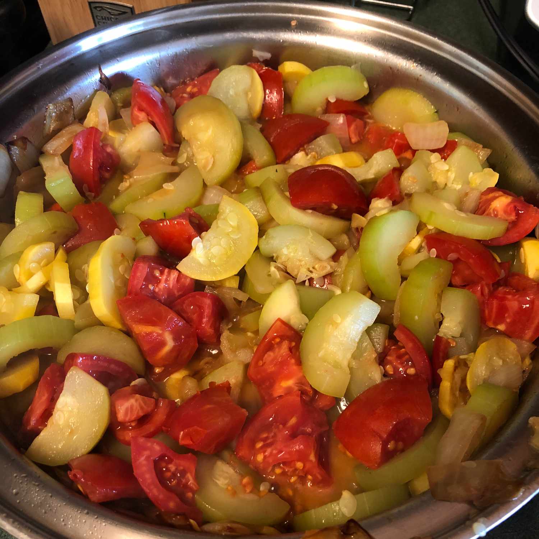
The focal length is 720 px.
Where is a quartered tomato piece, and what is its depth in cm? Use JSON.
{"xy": [385, 419], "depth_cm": 34.7}
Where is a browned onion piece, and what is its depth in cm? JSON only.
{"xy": [473, 482], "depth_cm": 31.9}
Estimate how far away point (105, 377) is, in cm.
36.9
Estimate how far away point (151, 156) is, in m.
0.469
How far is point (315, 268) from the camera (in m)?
0.413
